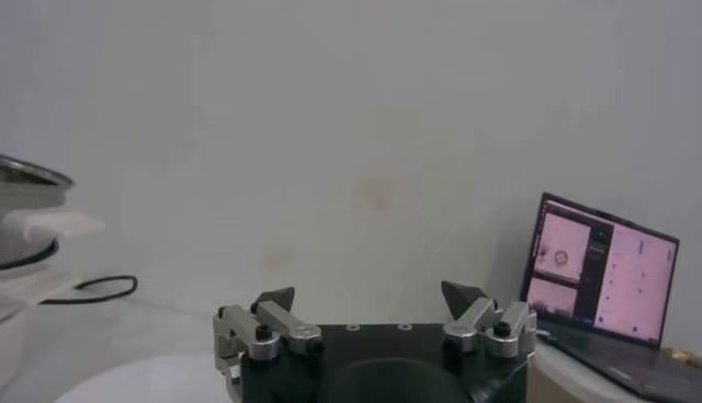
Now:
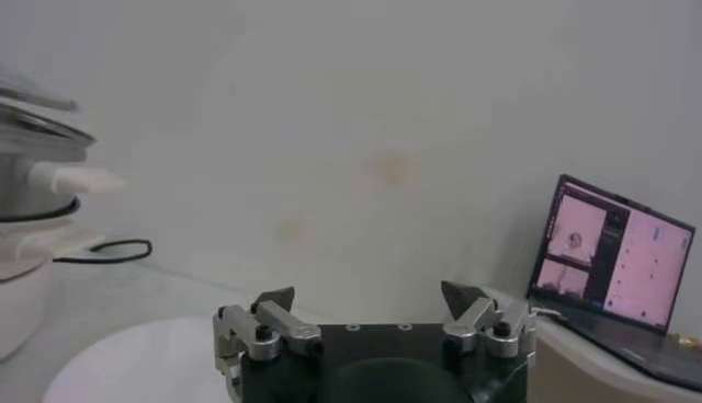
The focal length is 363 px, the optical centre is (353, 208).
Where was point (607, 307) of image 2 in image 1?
[597, 323]
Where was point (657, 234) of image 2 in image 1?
[642, 248]
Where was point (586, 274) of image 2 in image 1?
[574, 291]
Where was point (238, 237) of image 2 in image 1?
[225, 268]
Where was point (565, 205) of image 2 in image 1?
[549, 223]
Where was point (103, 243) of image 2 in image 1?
[87, 281]
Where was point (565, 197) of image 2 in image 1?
[548, 215]
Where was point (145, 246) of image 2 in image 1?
[130, 282]
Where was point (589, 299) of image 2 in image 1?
[579, 316]
